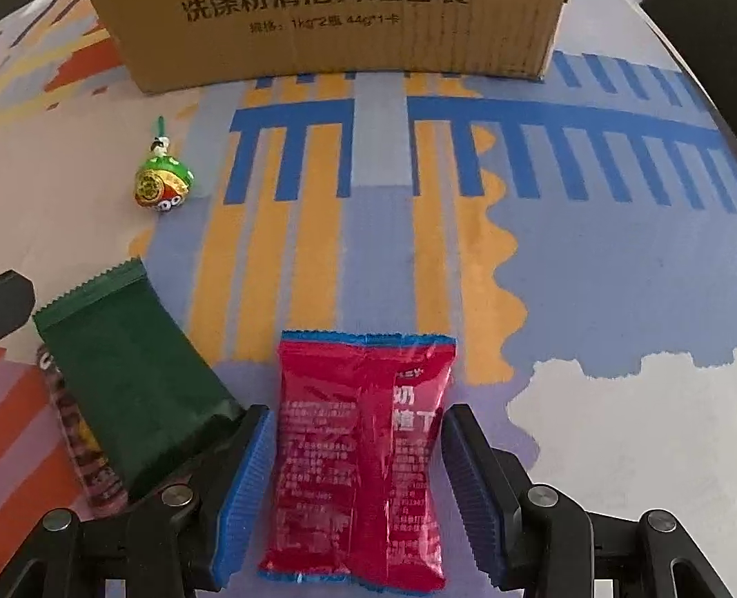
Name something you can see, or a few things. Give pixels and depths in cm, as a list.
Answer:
- dark green packet (132, 377): 12.4 cm
- green lollipop (161, 183): 15.6 cm
- red snack packet (364, 453): 11.3 cm

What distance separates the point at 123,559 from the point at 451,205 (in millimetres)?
157

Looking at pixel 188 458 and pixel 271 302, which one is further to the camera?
pixel 271 302

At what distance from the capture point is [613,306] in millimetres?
142

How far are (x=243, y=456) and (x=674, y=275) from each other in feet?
0.565

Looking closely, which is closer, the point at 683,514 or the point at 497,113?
the point at 683,514

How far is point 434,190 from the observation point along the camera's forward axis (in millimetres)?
168

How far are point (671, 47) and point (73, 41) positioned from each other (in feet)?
1.708

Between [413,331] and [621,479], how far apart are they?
0.091 m

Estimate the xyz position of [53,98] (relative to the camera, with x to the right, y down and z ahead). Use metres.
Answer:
(-0.246, -0.158, 0.238)

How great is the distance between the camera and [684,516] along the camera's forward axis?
4.21 inches

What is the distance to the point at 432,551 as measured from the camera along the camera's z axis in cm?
10.3

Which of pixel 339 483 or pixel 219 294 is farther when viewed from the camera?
pixel 219 294

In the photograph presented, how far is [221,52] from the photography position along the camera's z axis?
186 millimetres

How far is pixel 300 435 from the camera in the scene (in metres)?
0.119

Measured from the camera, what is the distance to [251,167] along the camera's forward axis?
0.590 feet

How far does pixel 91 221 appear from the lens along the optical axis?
17.7cm

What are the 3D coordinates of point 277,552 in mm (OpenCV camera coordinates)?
(-27, 76, 108)
